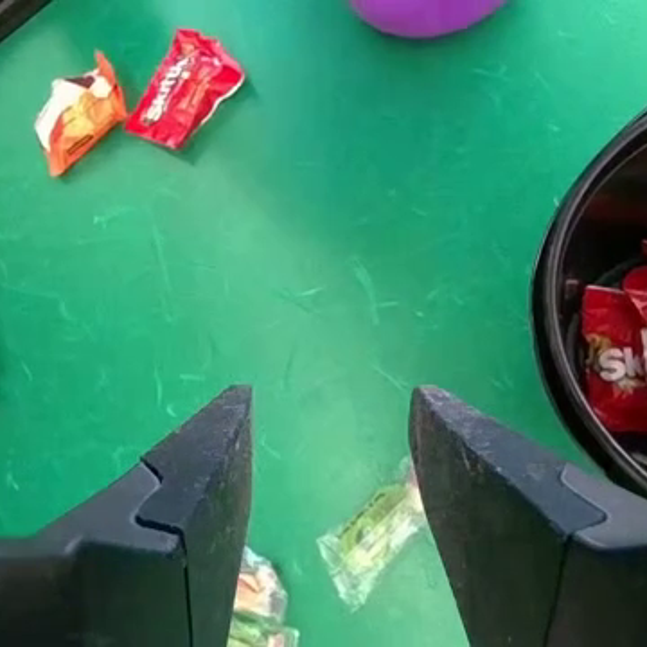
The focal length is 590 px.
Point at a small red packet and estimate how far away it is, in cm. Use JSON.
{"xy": [200, 74], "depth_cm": 37.8}
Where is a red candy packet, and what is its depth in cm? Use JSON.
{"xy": [615, 374], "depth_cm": 26.0}
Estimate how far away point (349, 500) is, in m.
0.306
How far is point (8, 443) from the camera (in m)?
0.382
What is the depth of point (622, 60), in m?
0.310
